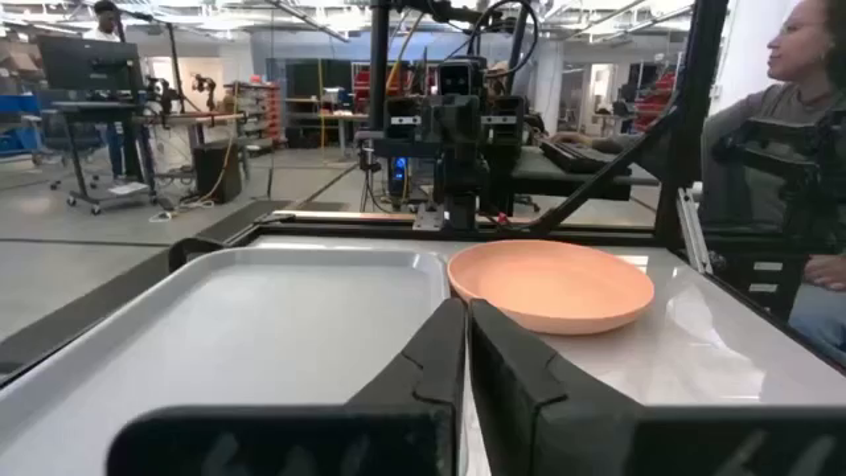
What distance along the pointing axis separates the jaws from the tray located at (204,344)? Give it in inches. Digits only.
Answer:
10.7
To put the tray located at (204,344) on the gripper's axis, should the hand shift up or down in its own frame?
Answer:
down
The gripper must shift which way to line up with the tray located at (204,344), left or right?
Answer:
left
